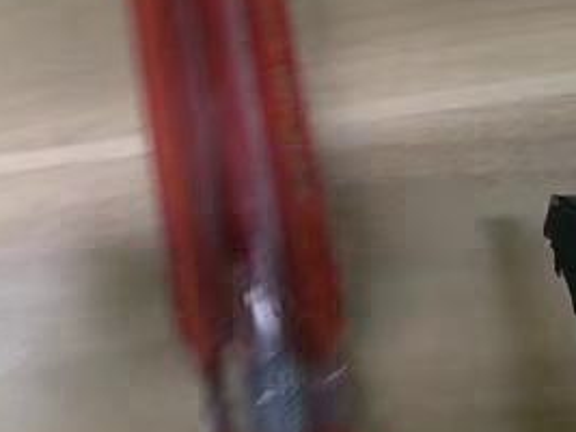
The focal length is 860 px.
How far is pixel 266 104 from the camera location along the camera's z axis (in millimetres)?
125

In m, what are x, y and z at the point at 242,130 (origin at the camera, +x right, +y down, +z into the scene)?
(-0.007, -0.013, 0.124)

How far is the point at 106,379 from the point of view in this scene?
0.137m

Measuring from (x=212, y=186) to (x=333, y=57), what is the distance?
32 mm

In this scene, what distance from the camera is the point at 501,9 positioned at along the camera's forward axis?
0.138 metres

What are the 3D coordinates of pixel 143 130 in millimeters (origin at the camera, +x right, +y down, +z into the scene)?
(-24, -14, 141)

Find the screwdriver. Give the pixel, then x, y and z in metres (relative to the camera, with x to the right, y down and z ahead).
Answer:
(234, 255), at (-0.008, 0.006, 0.123)

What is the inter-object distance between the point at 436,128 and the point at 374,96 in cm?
1.1

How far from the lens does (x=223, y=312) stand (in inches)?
4.83

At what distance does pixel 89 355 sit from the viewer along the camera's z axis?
137 mm

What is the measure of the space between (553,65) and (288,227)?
5.1cm

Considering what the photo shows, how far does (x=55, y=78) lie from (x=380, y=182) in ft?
0.192

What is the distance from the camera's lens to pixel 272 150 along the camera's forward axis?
0.408 feet

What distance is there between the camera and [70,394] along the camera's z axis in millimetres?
137

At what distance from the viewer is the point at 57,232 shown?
0.462 feet
